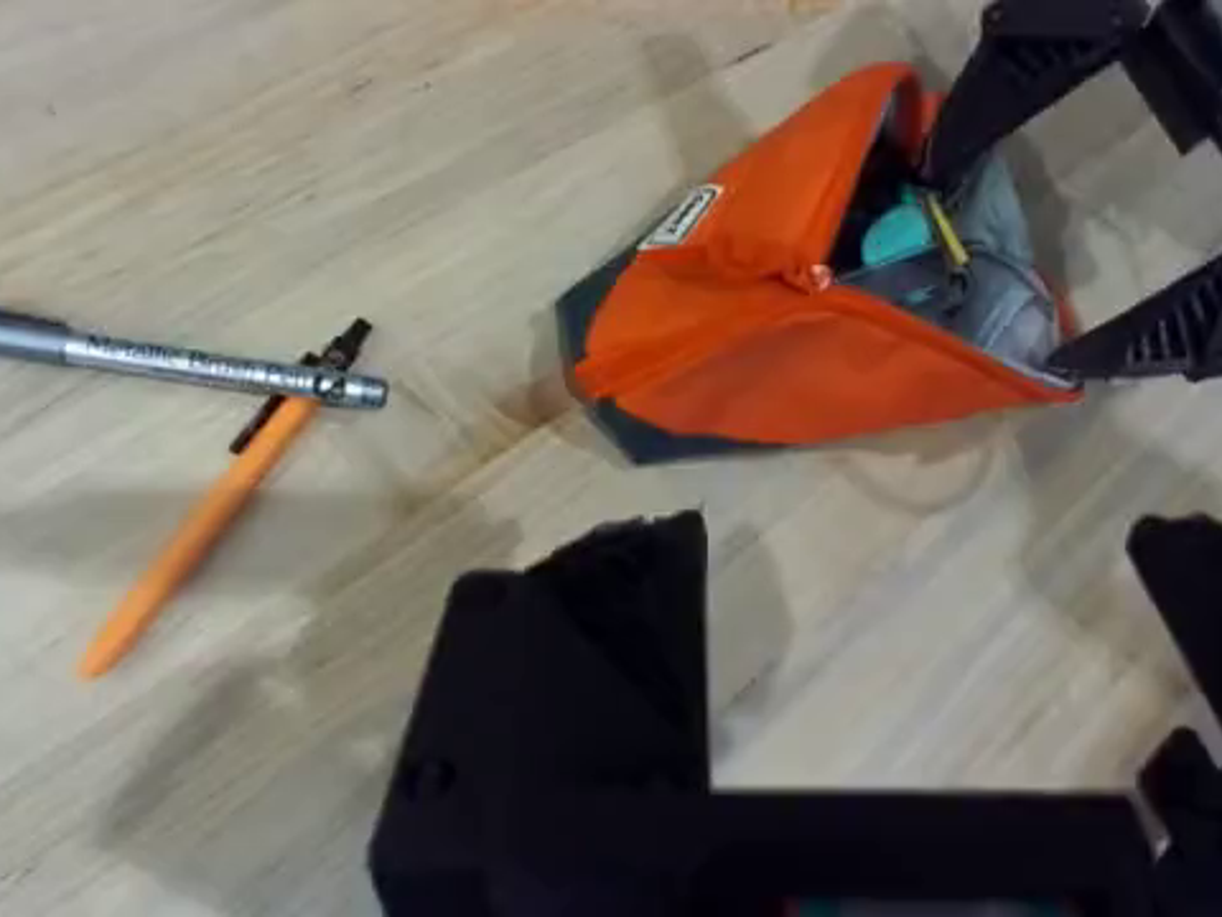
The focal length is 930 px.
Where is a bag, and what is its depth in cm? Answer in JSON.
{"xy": [749, 342], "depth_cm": 32.3}
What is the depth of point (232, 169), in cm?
33.2
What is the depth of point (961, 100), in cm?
38.6
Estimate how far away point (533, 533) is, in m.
0.36
